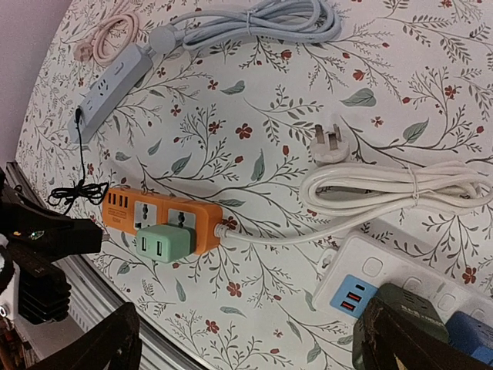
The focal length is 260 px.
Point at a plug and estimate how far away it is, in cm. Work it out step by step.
Location: (329, 146)
Edges: (309, 146), (348, 144)
Span in the image = sqrt((348 - 309)^2 + (146 - 144)^2) = 39 px
Real span: about 3.3 cm
Distance from the camera = focal length * real span / span in the image = 260 * 3.3 / 39 = 22.0 cm
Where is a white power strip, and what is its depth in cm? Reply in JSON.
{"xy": [363, 265], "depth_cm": 19.8}
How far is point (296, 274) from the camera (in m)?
0.25
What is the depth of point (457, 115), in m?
0.19
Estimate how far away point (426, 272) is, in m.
0.18
